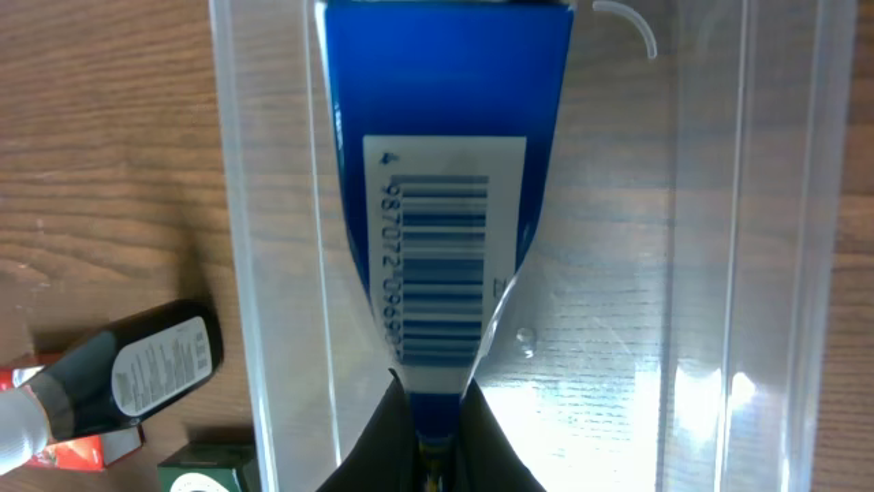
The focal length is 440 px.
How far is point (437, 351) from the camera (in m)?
0.068
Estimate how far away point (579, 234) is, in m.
0.186
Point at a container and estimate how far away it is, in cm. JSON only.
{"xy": [647, 375], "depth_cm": 18.7}
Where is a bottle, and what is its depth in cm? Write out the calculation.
Location: (150, 360)
Opposite edges: (78, 345), (127, 427)
Size in pixels = sqrt((127 - 78)**2 + (427 - 345)**2) = 96 px
True size ~ 4.4 cm
Depth = focal length * true size / size in pixels = 440 * 4.4 / 96 = 20.2 cm
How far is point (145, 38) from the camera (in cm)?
23.9
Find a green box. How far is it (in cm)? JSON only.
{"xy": [208, 466], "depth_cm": 24.9}
